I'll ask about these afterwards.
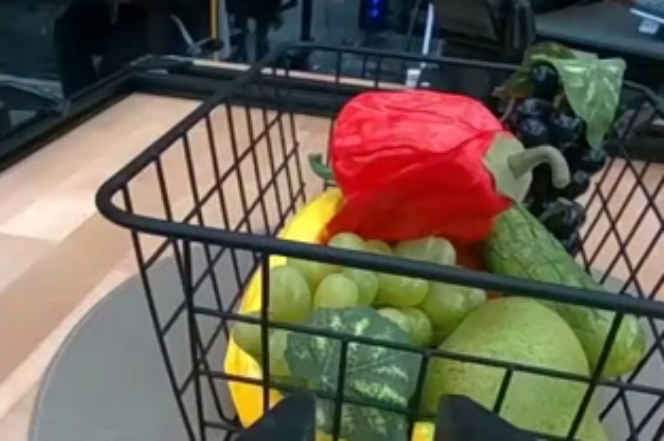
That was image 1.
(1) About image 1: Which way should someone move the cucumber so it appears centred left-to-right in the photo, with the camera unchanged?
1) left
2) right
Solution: 1
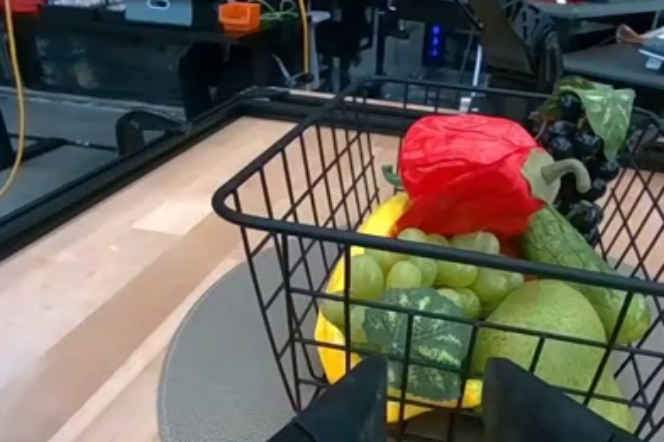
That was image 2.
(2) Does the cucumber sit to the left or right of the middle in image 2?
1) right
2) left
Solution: 1
